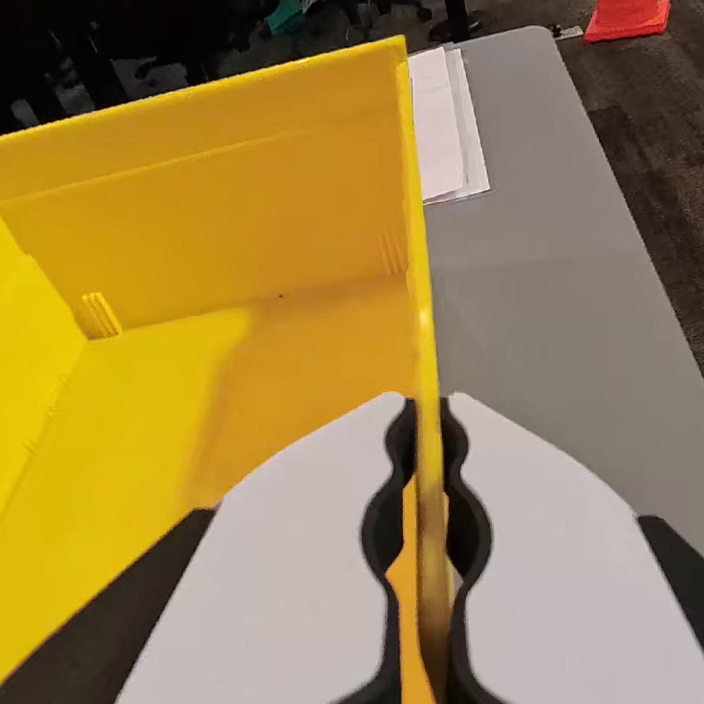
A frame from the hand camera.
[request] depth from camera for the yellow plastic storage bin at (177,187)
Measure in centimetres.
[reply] Roughly 34 cm from the viewpoint.
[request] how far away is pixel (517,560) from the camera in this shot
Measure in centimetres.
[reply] Close to 8 cm.
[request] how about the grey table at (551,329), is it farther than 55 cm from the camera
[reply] No
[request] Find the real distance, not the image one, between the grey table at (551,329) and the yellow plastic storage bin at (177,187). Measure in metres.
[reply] Approximately 0.18 m.
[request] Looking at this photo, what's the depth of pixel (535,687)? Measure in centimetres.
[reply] I'd estimate 7 cm.
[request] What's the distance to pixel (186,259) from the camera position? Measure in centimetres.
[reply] It's 36 cm away.
